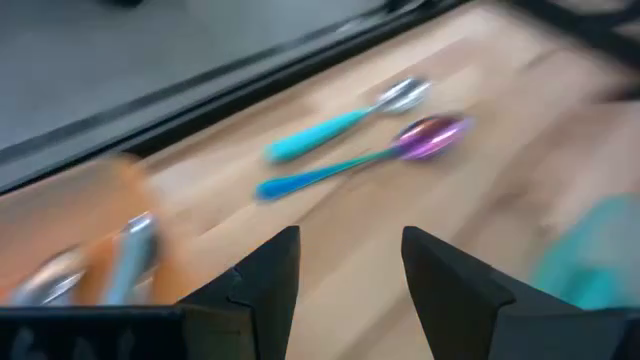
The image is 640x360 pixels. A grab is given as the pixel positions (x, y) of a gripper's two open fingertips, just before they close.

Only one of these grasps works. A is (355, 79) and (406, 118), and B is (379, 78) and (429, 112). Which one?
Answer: B

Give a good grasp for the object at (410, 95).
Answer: [[384, 83], [420, 110]]

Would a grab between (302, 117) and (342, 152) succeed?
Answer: Yes

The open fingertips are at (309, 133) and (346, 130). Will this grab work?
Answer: No

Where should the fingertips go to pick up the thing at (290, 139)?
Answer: [[310, 122], [334, 147]]

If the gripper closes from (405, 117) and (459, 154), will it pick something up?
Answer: Yes

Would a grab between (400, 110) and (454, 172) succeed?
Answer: Yes

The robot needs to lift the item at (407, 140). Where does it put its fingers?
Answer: [[427, 111], [433, 175]]

